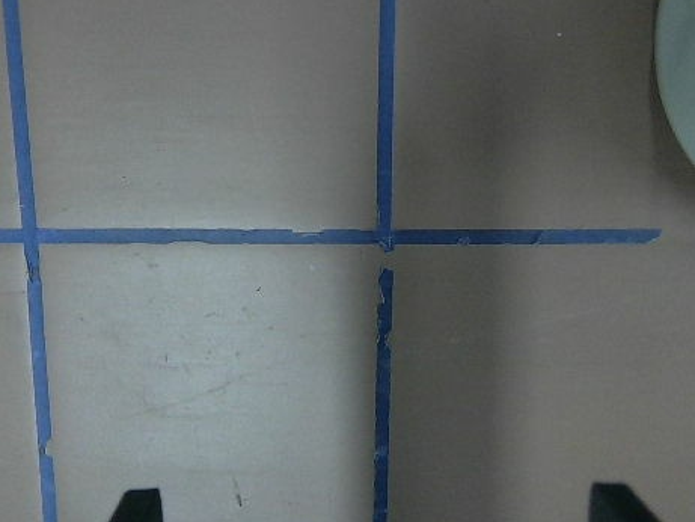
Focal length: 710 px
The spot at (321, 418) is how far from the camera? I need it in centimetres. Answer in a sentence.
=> The camera is 48.6 centimetres from the spot at (321, 418).
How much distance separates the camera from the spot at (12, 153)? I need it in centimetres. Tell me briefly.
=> 44.2 centimetres.
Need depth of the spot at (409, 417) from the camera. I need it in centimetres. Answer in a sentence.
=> It's 48.8 centimetres away.
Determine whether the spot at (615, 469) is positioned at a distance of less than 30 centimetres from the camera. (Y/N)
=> N
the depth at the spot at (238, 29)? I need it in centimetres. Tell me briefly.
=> About 43.0 centimetres from the camera.
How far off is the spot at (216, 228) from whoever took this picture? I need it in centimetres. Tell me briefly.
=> 45.7 centimetres.
